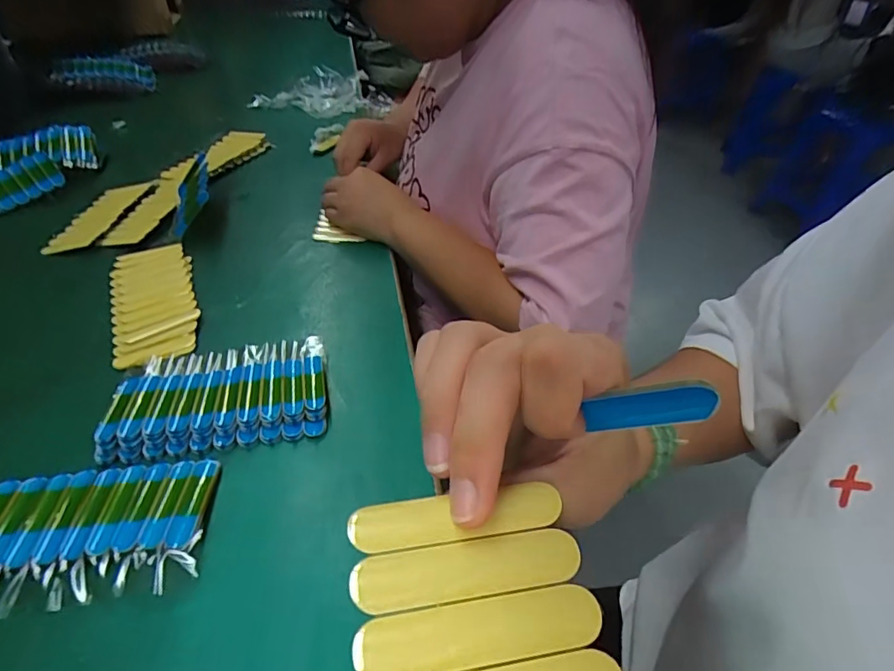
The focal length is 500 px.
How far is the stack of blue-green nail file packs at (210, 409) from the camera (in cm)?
38.1
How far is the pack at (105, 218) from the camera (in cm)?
58.6
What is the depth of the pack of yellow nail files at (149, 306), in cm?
47.2
